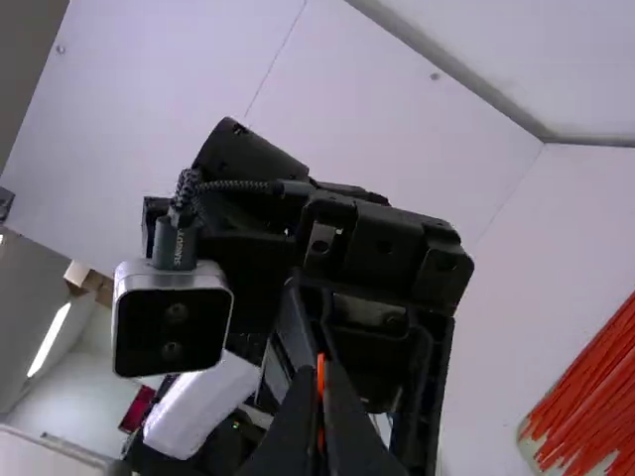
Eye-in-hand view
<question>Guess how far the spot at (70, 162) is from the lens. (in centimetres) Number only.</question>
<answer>81.3</answer>
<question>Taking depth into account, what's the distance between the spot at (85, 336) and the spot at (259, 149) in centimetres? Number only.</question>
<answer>596.1</answer>
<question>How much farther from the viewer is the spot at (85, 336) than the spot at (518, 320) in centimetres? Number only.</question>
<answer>445.7</answer>
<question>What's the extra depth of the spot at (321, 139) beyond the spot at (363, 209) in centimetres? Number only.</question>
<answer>68.9</answer>
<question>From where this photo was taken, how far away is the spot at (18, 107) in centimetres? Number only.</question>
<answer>77.3</answer>
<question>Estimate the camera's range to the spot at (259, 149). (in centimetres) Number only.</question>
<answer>22.0</answer>
